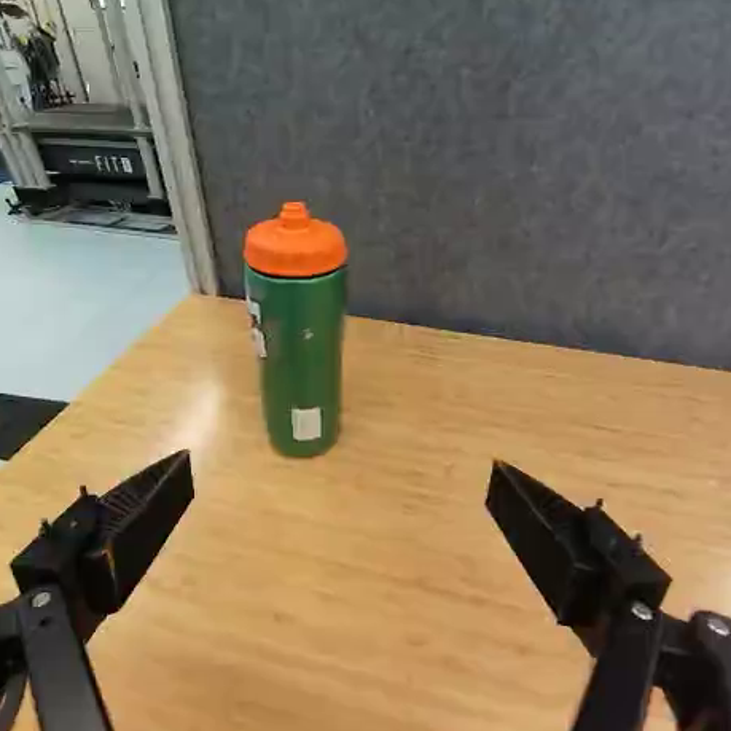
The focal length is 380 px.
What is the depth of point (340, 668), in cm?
24.3
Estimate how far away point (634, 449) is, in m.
0.386
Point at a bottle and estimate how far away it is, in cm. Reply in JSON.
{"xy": [303, 357], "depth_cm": 28.2}
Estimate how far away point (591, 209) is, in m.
0.429
